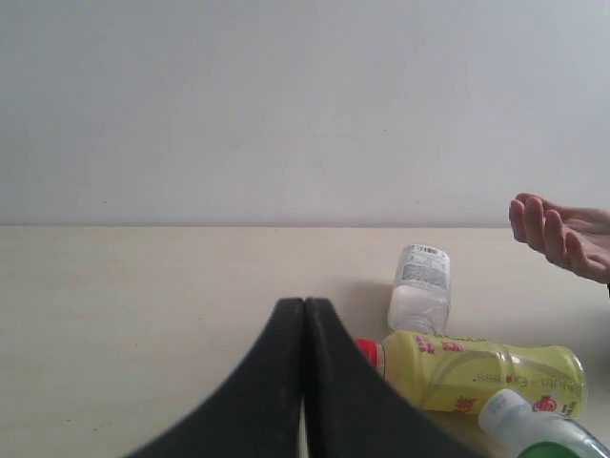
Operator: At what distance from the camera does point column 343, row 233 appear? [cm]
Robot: approx. 75.0 cm
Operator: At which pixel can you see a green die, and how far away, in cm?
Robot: not in view
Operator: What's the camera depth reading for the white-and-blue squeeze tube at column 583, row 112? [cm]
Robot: no white-and-blue squeeze tube in view
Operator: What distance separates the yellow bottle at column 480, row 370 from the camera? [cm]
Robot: approx. 38.7 cm
